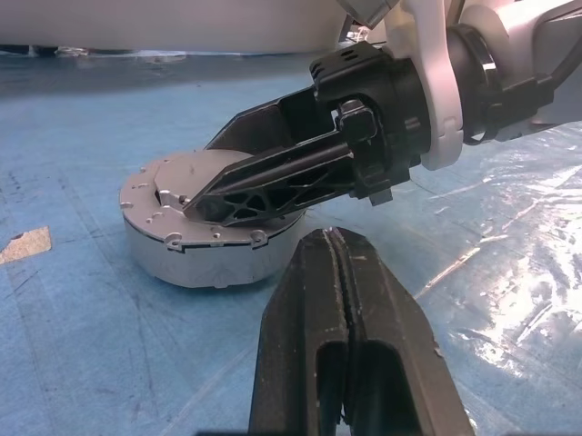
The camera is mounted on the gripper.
Quick one: the spot at pixel 265,160 or the spot at pixel 354,331, which is farther out from the camera?

The spot at pixel 265,160 is deeper.

Camera-to-spot at pixel 131,145 range?

Looks like 306 millimeters.

Has the spot at pixel 158,334 got more than 60 millimeters of space between it and the camera?

yep

Checking: how far is the spot at pixel 215,239 from my camera right now?

Estimated at 146 millimeters.

what is distance of the spot at pixel 435,317 to the camera

About 177 millimeters.

